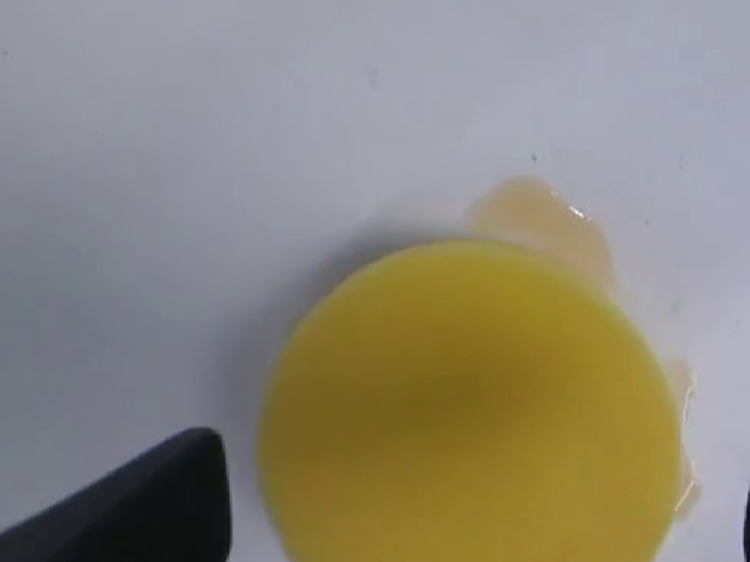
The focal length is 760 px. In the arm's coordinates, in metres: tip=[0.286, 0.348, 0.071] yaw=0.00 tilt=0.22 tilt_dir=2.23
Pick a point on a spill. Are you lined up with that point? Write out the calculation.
Spill: pixel (541, 224)
Spot straight below the gripper: (514, 420)
Gap right in the image: about 0.003 m
Gap up in the image: about 0.043 m
Image right, in the arm's axes = (cos(yaw), sin(yaw)) = (cos(0.00), sin(0.00)) = (1.000, 0.000)
Image up, in the arm's axes = (-sin(yaw), cos(yaw)) = (0.000, 1.000)
Move = gap right * image right + gap up * image up = 0.003 * (1.000, 0.000) + 0.043 * (0.000, 1.000) = (0.003, 0.043) m
New position = tip + move = (0.286, 0.348) + (0.003, 0.043) = (0.289, 0.391) m
Length of the move = sqrt(0.003^2 + 0.043^2) = 0.043 m
Lined up (within 0.02 m)? 0.043 >= 0.02, so no
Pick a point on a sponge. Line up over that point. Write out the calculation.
Sponge: pixel (472, 444)
Spot straight below the gripper: (514, 420)
Gap right in the image: about -0.010 m
Gap up in the image: about -0.006 m
Image right, in the arm's axes = (cos(yaw), sin(yaw)) = (cos(0.00), sin(0.00)) = (1.000, 0.000)
Image up, in the arm's axes = (-sin(yaw), cos(yaw)) = (0.000, 1.000)
Move = gap right * image right + gap up * image up = -0.010 * (1.000, 0.000) + (-0.006) * (0.000, 1.000) = (-0.010, -0.006) m
New position = tip + move = (0.286, 0.348) + (-0.010, -0.006) = (0.276, 0.342) m
Length of the move = sqrt((-0.010)^2 + (-0.006)^2) = 0.012 m
Lined up before the move (within 0.02 m)? 0.012 < 0.02, so yes
